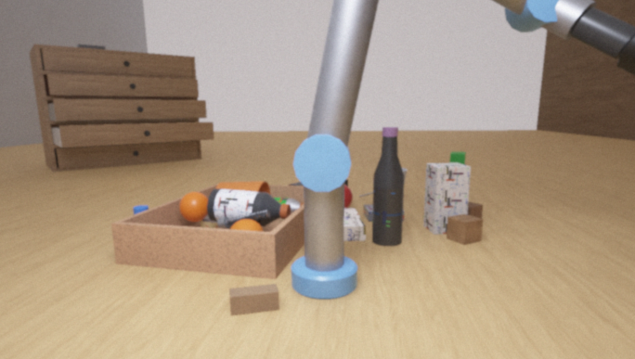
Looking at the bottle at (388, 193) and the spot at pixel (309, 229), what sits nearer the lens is the spot at pixel (309, 229).
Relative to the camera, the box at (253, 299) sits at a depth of 51.3 cm.
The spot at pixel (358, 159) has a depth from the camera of 219.0 cm.
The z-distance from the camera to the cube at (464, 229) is 77.2 cm.
